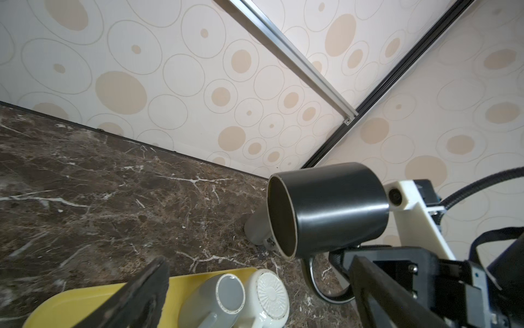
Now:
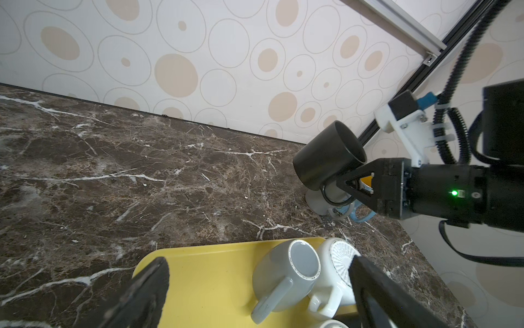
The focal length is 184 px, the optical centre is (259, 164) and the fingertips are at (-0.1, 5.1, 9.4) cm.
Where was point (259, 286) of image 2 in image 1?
[184, 324]
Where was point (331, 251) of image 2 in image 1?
[258, 282]
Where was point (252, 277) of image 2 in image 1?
[178, 315]
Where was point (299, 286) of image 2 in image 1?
[222, 320]
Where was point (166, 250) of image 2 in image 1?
[78, 291]
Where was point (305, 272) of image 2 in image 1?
[229, 306]
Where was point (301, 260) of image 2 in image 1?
[227, 294]
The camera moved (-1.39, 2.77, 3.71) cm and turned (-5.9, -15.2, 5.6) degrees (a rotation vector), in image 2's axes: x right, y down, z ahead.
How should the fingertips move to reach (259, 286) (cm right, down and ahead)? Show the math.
Same point in image 1: (184, 324)
Lens distortion: small
Corrected for the turn = (184, 324) rotated by (5.9, 15.2, -5.6) degrees = (253, 289)
Disparity in x = 253 - 259 = -6 px, too small to triangulate
Depth by eye: about 29.0 cm
Right of the camera: about -0.1 cm
Down from the camera: about 18.0 cm
From the fingertips = (right, down, depth) - fingertips = (-0.1, 18.0, 29.0) - (-0.1, 5.1, 9.4) = (0.0, 12.9, 19.6) cm
Is that point where the fingertips would close? no
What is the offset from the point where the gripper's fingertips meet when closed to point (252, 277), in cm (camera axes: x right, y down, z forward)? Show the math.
Same point in image 1: (178, 315)
Lens distortion: small
Corrected for the turn = (178, 315) rotated by (5.9, 15.2, -5.6) degrees = (247, 282)
Disparity in x = 247 - 252 = -5 px, too small to triangulate
Depth by eye: about 31.4 cm
Right of the camera: about -1.3 cm
Down from the camera: about 18.1 cm
From the fingertips = (right, down, depth) - fingertips = (-1.3, 18.1, 31.4) - (-0.1, 5.1, 9.4) = (-1.2, 13.0, 22.0) cm
Is that point where the fingertips would close? no
